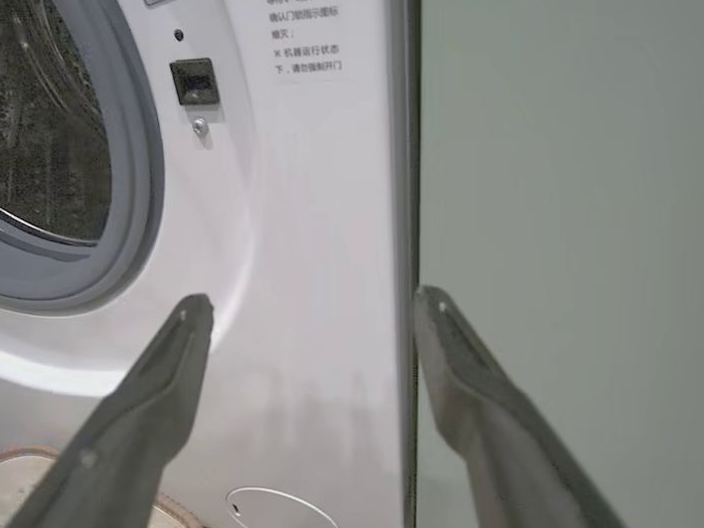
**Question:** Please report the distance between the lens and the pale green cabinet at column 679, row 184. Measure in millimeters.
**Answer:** 202 mm.

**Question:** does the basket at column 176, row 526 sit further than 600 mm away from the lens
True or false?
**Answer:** False.

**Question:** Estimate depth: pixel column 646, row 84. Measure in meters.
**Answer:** 0.183 m.

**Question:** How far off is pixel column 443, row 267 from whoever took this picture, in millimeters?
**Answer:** 248 mm.

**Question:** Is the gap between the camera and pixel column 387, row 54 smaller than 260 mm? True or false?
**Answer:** True.

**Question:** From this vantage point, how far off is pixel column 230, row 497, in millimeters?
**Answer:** 452 mm.

